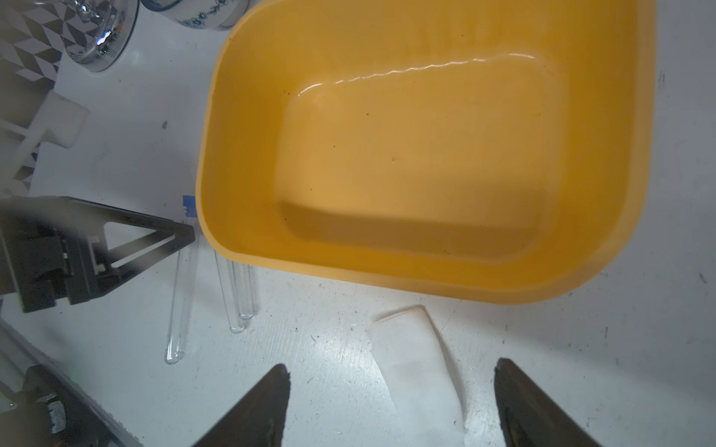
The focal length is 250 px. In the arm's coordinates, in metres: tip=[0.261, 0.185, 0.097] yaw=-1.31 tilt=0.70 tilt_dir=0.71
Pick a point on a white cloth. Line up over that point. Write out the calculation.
White cloth: pixel (414, 363)
Spot straight below the gripper: (418, 330)
Error right in the picture ≈ -0.003 m
Error up in the picture ≈ -0.021 m
Picture right, in the arm's axes = (cos(yaw), sin(yaw)) = (cos(-1.31), sin(-1.31)) = (0.258, -0.966)
Picture up, in the arm's axes = (-sin(yaw), cos(yaw)) = (0.966, 0.258)
Move = error right × picture right + error up × picture up = -0.003 × (0.258, -0.966) + (-0.021) × (0.966, 0.258) = (-0.021, -0.003) m
Goal = tip + move = (0.261, 0.185) + (-0.021, -0.003) = (0.240, 0.182) m
Length of the move = √((-0.021)² + (-0.003)²) = 0.021 m
Already lined up (within 0.02 m)? 0.021 ≥ 0.02, so no
